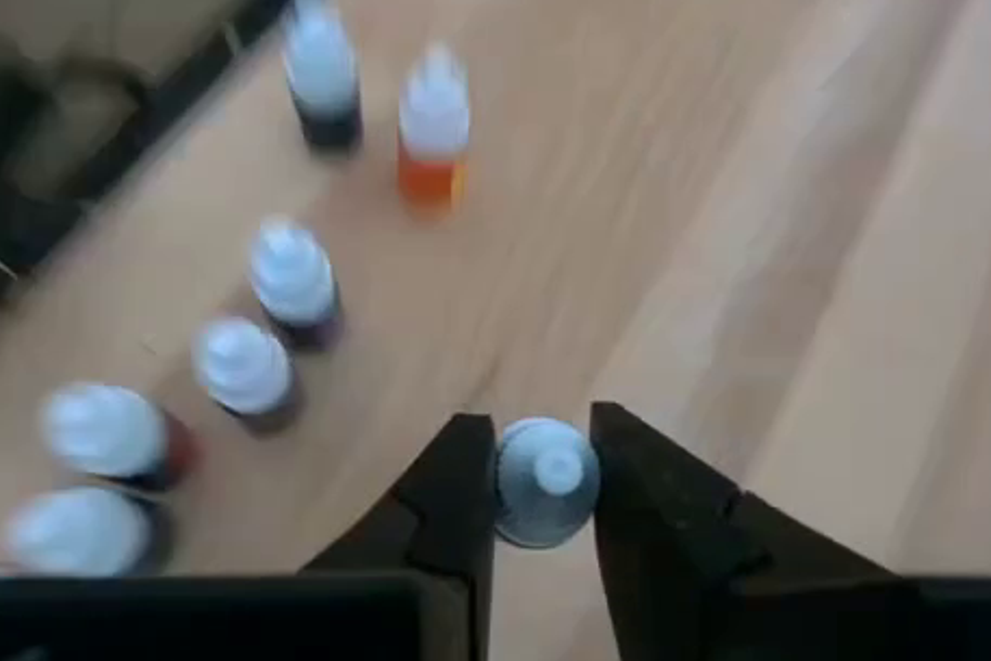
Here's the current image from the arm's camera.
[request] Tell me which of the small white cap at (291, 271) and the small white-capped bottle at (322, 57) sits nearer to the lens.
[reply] the small white cap
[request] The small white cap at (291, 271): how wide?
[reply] 1.7 cm
